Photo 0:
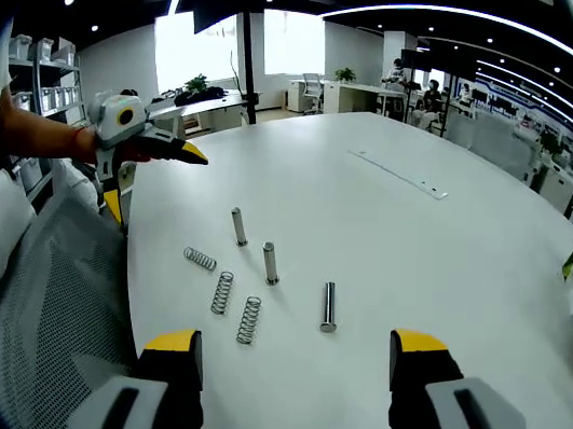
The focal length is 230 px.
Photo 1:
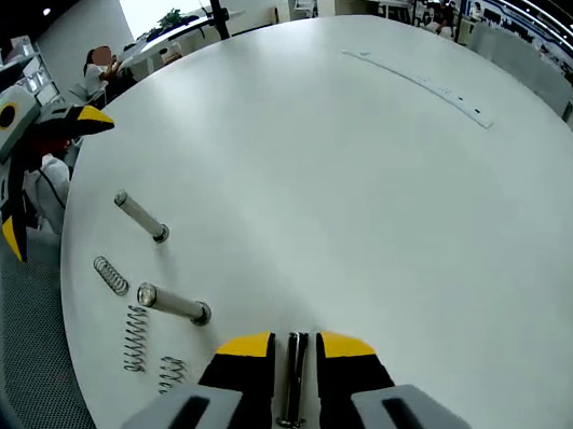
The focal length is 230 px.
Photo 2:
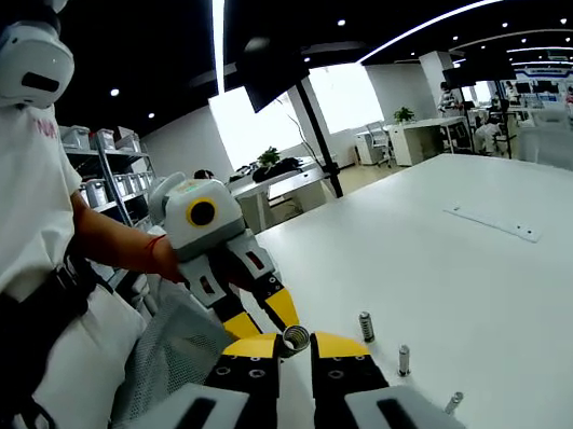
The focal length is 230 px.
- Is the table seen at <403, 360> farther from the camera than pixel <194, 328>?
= No.
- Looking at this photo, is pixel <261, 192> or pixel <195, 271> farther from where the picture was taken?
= pixel <261, 192>
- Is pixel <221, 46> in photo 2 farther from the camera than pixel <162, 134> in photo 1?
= Yes.
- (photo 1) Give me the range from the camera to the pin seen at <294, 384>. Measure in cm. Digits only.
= 10.3
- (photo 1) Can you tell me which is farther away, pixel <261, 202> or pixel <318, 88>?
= pixel <318, 88>
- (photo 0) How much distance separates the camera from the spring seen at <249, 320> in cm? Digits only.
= 22.0
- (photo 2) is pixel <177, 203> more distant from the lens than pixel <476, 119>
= No.
